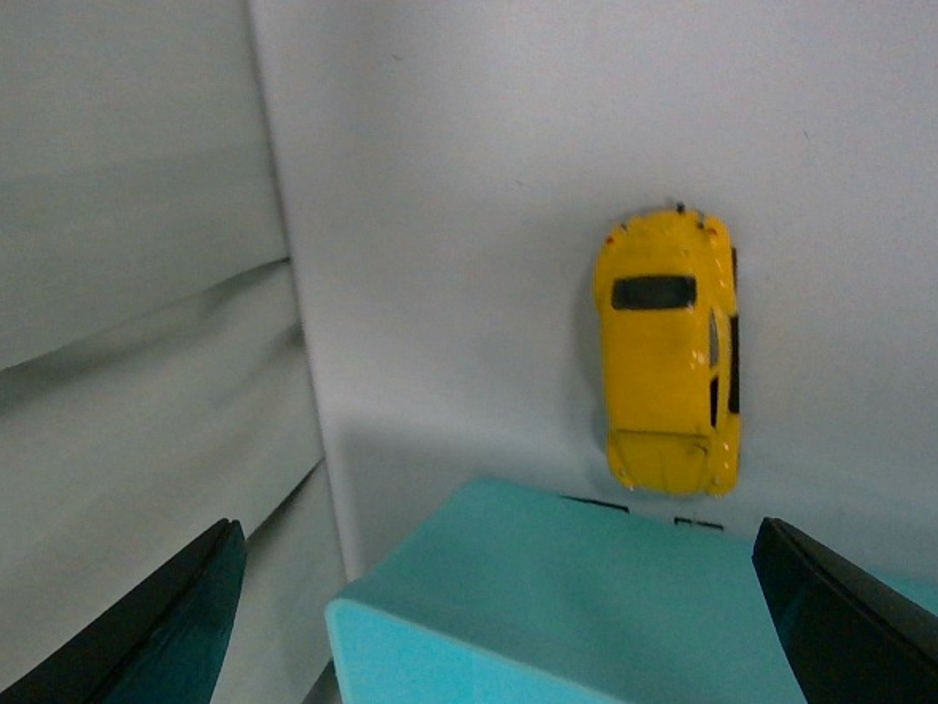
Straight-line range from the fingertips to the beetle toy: 12.6 centimetres.
